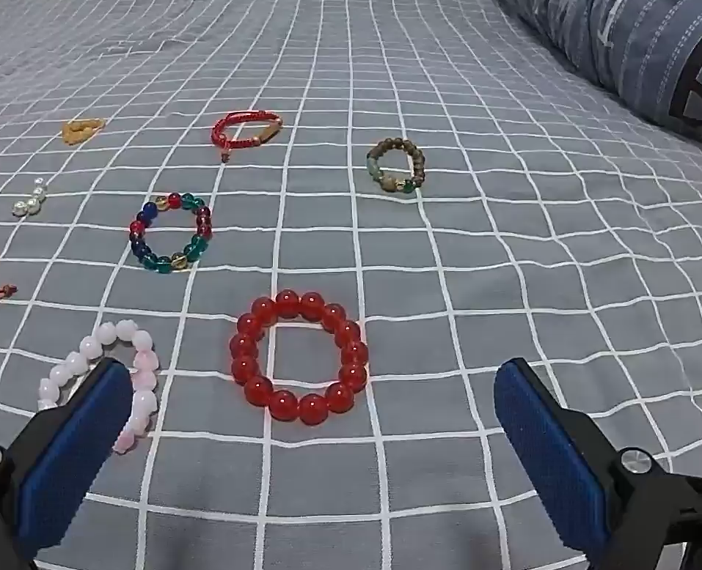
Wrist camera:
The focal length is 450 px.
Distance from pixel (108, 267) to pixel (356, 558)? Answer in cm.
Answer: 21.5
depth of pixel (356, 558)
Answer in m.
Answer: 0.155
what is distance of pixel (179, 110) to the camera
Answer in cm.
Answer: 41.1
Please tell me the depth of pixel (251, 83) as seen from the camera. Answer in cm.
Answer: 47.7
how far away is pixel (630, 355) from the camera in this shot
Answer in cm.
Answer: 23.0
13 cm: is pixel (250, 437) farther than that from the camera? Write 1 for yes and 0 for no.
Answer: 1
